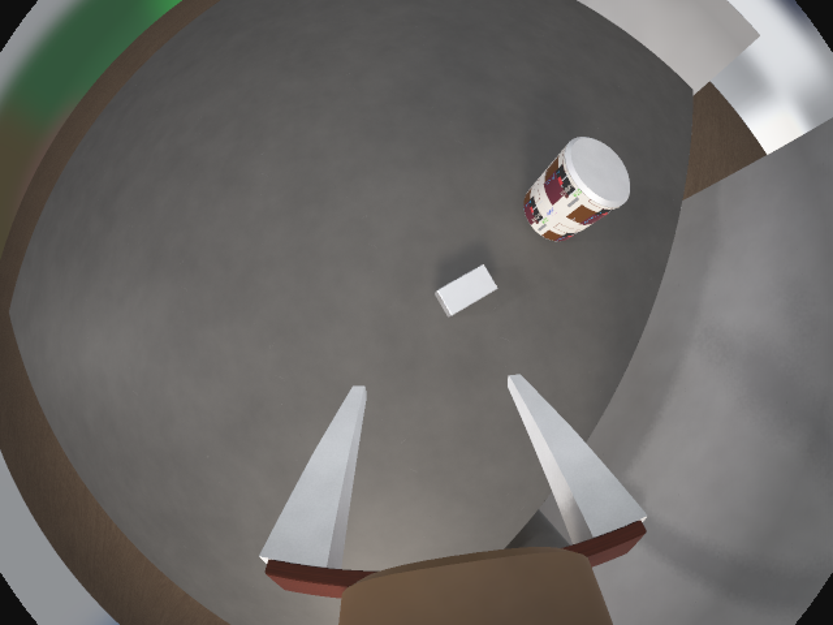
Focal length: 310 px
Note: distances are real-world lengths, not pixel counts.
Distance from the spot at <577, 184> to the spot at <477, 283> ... 131 mm
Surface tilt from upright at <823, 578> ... 0°
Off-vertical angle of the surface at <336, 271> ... 90°
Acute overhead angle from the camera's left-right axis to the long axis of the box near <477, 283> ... 30°
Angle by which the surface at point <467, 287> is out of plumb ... 90°
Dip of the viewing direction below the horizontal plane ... 84°
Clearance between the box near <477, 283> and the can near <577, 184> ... 82 mm
